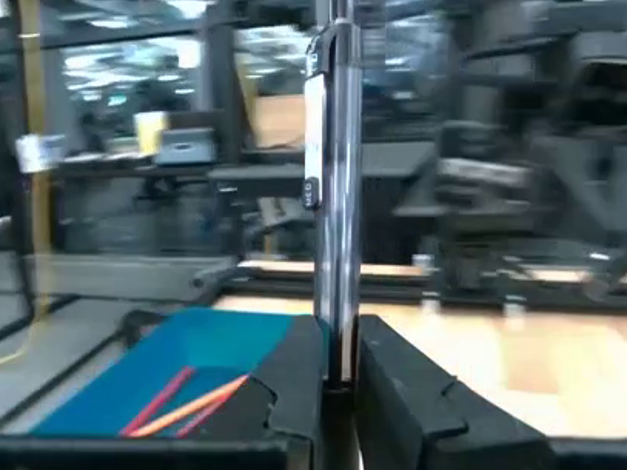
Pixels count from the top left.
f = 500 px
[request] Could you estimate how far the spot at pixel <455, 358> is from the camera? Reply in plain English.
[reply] The spot at pixel <455, 358> sits 555 mm from the camera.
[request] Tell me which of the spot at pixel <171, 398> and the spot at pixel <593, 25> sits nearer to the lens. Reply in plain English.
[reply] In the depth comparison of the spot at pixel <171, 398> and the spot at pixel <593, 25>, the closer one is the spot at pixel <593, 25>.
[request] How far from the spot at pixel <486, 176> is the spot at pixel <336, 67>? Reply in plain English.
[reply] The estimated distance from the spot at pixel <486, 176> to the spot at pixel <336, 67> is 252 mm.
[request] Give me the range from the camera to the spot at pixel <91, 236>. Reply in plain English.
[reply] The spot at pixel <91, 236> is at a depth of 3916 mm.
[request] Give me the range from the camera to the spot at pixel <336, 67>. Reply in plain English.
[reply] The distance between the lens and the spot at pixel <336, 67> is 107 mm.
